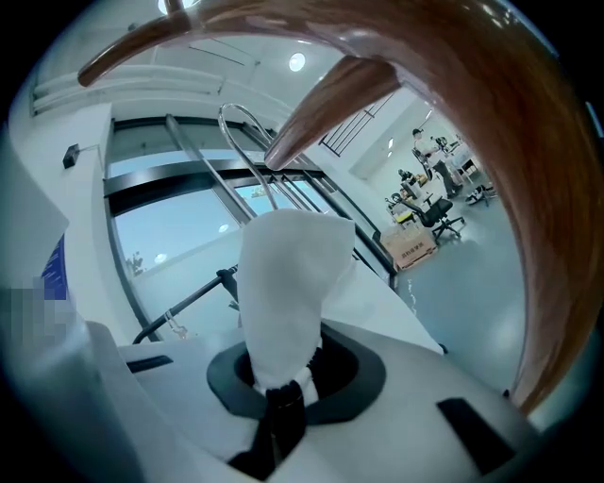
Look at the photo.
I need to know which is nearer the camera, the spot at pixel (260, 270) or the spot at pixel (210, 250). the spot at pixel (260, 270)
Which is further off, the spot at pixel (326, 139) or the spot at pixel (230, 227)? the spot at pixel (326, 139)
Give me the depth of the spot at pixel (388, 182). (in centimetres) 381.7 centimeters
